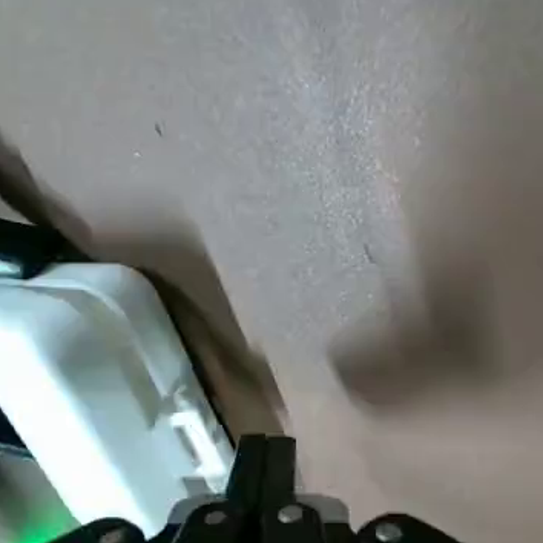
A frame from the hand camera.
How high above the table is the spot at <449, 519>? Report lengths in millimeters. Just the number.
0
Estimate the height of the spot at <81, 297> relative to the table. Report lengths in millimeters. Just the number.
19
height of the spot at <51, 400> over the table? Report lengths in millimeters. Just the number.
39
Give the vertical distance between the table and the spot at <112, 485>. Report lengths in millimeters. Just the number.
38
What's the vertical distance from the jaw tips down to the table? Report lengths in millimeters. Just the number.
24
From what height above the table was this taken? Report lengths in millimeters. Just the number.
101
